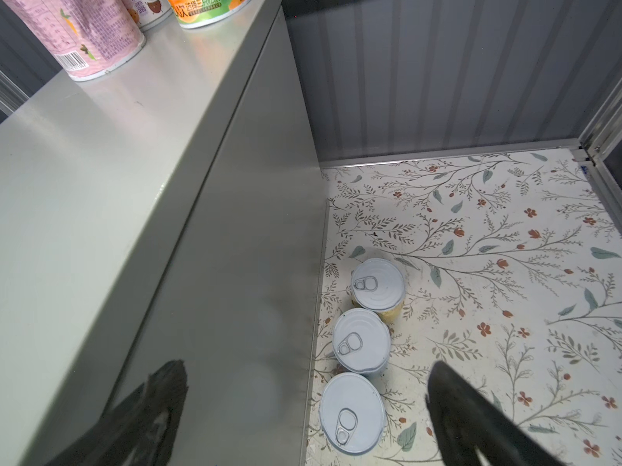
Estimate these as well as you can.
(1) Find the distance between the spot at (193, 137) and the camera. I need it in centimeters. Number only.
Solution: 13.4
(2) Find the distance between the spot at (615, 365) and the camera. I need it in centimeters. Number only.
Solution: 32.3
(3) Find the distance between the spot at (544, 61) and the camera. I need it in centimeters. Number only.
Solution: 42.3
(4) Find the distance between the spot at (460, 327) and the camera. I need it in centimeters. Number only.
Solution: 37.9
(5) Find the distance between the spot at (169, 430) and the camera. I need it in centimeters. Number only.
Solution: 8.5
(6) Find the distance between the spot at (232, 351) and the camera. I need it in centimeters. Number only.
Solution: 17.1
